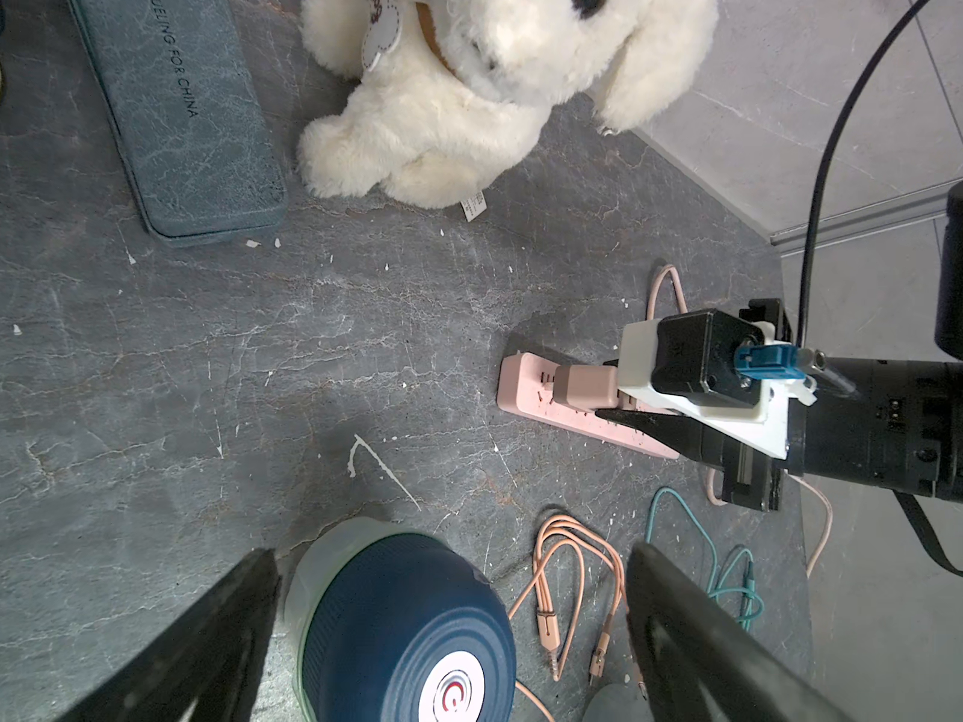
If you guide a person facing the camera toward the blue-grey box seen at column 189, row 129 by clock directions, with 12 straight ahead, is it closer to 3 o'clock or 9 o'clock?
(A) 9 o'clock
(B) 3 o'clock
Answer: B
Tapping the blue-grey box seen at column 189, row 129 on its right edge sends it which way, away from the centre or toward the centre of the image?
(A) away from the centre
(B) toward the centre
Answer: A
